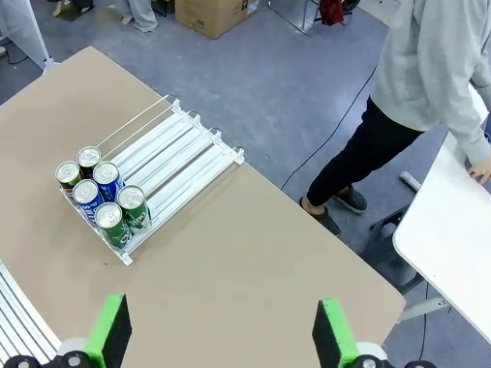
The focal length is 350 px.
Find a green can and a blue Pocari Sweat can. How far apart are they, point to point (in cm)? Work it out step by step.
Green can: at (107, 216), depth ≈ 61.7 cm
Blue Pocari Sweat can: at (106, 174), depth ≈ 65.3 cm
Offset across the image ≈ 8.1 cm
Depth offset = 65.3 - 61.7 = 3.6 cm
Straight-line distance = sqrt(offset across the image^2 + depth offset^2) = sqrt(8.1^2 + 3.6^2) = 8.9 cm
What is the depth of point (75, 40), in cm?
224.2
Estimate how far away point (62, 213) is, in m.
0.764
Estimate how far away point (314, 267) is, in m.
0.746
